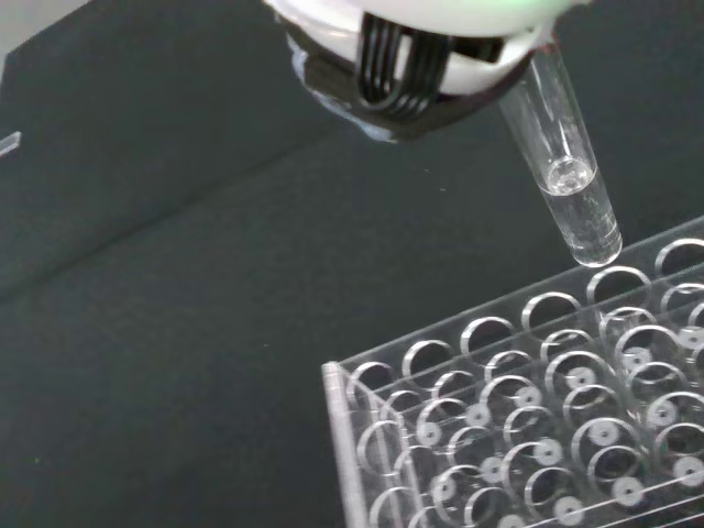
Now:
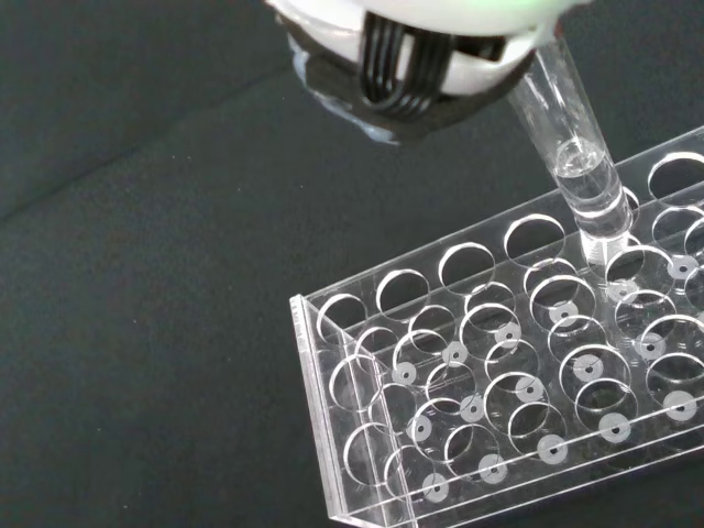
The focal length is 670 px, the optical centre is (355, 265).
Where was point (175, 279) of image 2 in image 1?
[213, 337]
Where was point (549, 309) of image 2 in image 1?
[567, 378]
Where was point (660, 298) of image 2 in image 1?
[670, 372]
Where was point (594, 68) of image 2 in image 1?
[607, 147]
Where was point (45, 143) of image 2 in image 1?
[93, 204]
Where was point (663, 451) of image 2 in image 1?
[677, 514]
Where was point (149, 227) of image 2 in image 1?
[189, 286]
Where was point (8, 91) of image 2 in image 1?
[58, 154]
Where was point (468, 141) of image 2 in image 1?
[489, 213]
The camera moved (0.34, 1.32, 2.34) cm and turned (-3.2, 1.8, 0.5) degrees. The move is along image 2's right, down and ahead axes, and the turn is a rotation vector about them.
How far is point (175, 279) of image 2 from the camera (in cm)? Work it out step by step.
In image 1: (213, 337)
Lens distortion: small
Without the rotation = (213, 337) rotated by (3.2, -1.8, -0.5) degrees = (192, 301)
Disparity in y = 301 − 279 = 22 px
Pixels from centre = 301 − 265 = 36 px
Depth = (focal length × move down − pixels from centre × move ahead) ÷ disparity = (670 × 1.32 − 36 × 2.34) ÷ 22 = (884.4 − 84.24) ÷ 22 = 800.16 ÷ 22 = 36.4 cm
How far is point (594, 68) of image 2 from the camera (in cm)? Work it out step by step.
In image 1: (607, 147)
Lens distortion: small
Without the rotation = (607, 147) rotated by (3.2, -1.8, -0.5) degrees = (585, 107)
Disparity in y = 107 − 68 = 39 px
Pixels from centre = 107 − 265 = -158 px
Depth = (focal length × move down − pixels from centre × move ahead) ÷ disparity = (670 × 1.32 − (-158) × 2.34) ÷ 39 = (884.4 − (-369.72)) ÷ 39 = 1254.12 ÷ 39 = 32.2 cm
